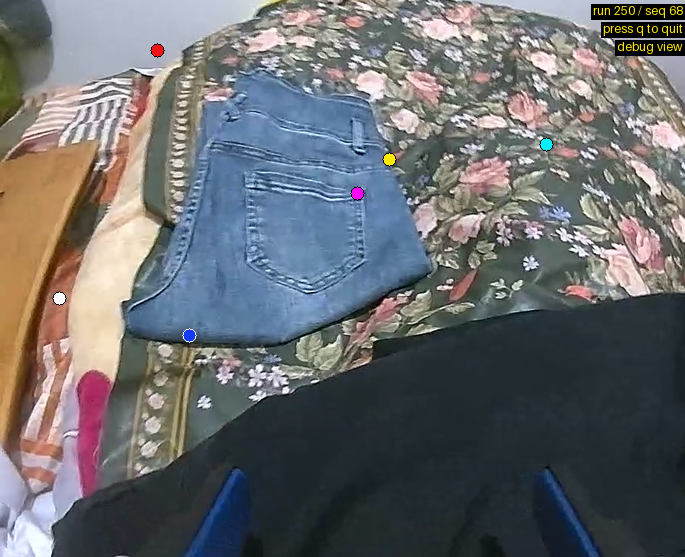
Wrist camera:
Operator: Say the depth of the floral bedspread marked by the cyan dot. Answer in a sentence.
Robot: The floral bedspread marked by the cyan dot is at a depth of 0.413 m.
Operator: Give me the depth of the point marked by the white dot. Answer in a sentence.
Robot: The distance from the camera to the point marked by the white dot is 0.449 m.
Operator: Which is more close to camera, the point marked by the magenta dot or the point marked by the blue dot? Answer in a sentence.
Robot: Comparing the point marked by the magenta dot with the point marked by the blue dot, the nearer to the camera is the point marked by the blue dot.
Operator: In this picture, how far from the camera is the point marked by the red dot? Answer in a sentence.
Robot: The depth of the point marked by the red dot is 1.294 m.
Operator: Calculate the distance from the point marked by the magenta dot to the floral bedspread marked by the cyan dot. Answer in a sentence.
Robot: Going straight from the point marked by the magenta dot to the floral bedspread marked by the cyan dot covers 0.192 m.
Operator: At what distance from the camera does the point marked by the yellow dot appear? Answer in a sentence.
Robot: The camera is separated from the point marked by the yellow dot by 0.536 m.
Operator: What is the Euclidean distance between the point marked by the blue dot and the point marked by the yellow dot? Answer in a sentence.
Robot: Between the point marked by the blue dot and the point marked by the yellow dot, the distance is 0.307 m.
